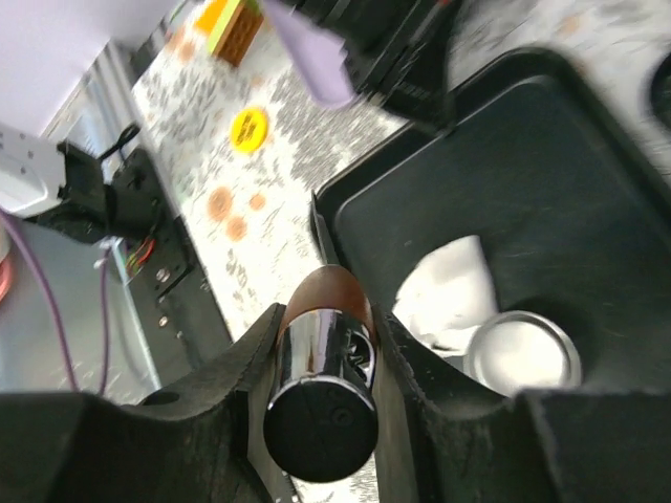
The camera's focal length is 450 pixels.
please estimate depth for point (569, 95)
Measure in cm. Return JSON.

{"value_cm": 33.2}

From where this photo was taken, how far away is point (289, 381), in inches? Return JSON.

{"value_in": 3.6}

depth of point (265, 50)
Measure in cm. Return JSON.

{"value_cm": 50.1}

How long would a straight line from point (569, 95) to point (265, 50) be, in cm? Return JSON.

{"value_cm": 31.9}

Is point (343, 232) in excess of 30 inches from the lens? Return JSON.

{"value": false}

